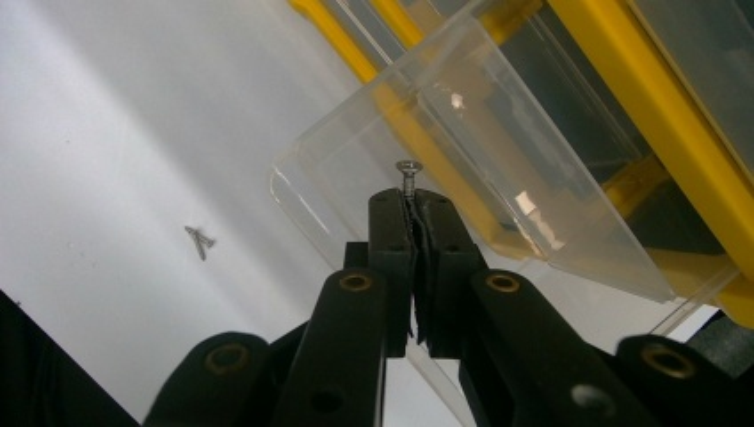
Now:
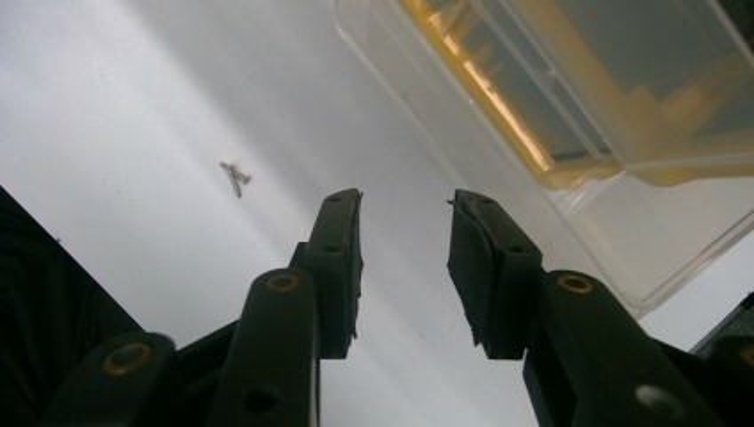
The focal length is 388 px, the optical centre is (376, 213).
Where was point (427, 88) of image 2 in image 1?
[386, 155]
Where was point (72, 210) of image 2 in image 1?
[33, 274]
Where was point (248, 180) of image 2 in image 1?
[212, 244]
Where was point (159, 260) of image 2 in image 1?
[122, 321]
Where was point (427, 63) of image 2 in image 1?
[386, 132]
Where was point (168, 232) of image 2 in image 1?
[132, 294]
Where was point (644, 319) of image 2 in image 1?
hidden
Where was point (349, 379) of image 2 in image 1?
out of view
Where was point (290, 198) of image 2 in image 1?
[254, 260]
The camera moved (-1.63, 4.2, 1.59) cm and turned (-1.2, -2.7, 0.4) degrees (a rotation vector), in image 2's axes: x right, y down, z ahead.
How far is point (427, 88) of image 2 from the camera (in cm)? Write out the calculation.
Same point in image 1: (386, 155)
Lens distortion: small
Corrected for the turn = (386, 155) rotated by (1.2, 2.7, -0.4) degrees = (404, 146)
Disparity in y = 146 - 88 = 58 px
Pixels from centre = 146 - 213 = -67 px
Depth = (focal length * move down - pixels from centre * move ahead) / disparity = (388 * 4.2 - (-67) * 1.59) / 58 = (1629.6 - (-106.53)) / 58 = 1736.13 / 58 = 29.9 cm
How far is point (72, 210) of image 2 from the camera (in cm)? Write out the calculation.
Same point in image 1: (33, 274)
Lens distortion: small
Corrected for the turn = (33, 274) rotated by (1.2, 2.7, -0.4) degrees = (66, 266)
Disparity in y = 266 - 210 = 56 px
Pixels from centre = 266 - 213 = 53 px
Depth = (focal length * move down - pixels from centre * move ahead) / disparity = (388 * 4.2 - 53 * 1.59) / 56 = (1629.6 - 84.27) / 56 = 1545.33 / 56 = 27.6 cm
